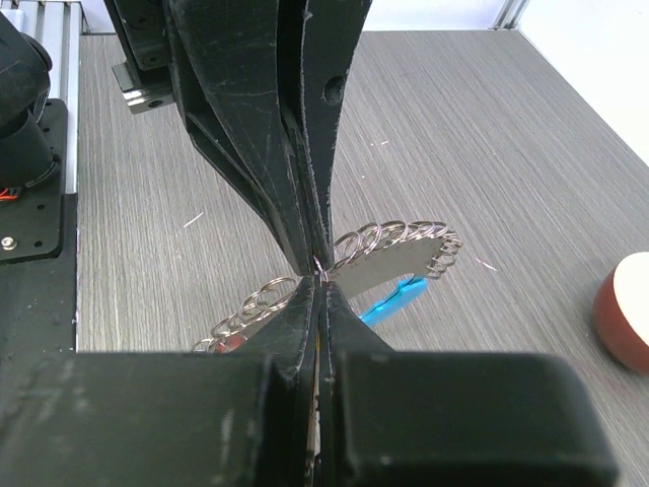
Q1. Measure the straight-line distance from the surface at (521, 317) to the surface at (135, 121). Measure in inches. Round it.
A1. ~18 in

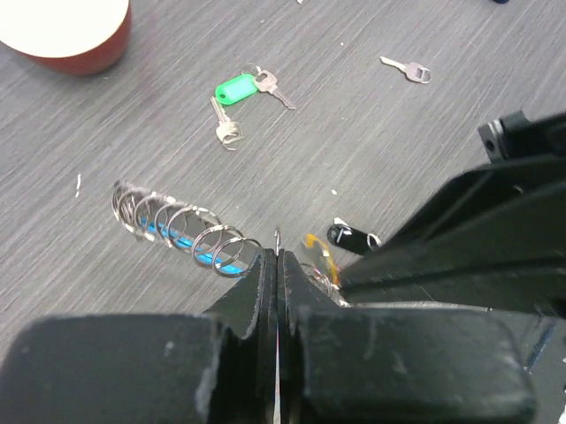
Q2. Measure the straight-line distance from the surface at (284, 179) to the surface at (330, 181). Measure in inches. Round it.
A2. ~2 in

